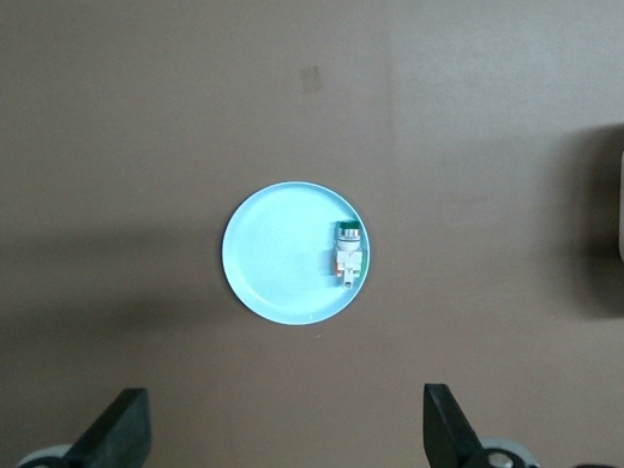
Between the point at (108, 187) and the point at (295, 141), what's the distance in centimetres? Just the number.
24.3

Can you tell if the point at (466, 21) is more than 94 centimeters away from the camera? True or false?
false

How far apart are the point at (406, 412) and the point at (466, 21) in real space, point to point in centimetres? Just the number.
51.4

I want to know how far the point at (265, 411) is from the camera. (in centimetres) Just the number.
64.5

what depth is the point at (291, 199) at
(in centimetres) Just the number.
58.4

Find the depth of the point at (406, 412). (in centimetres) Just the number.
64.6

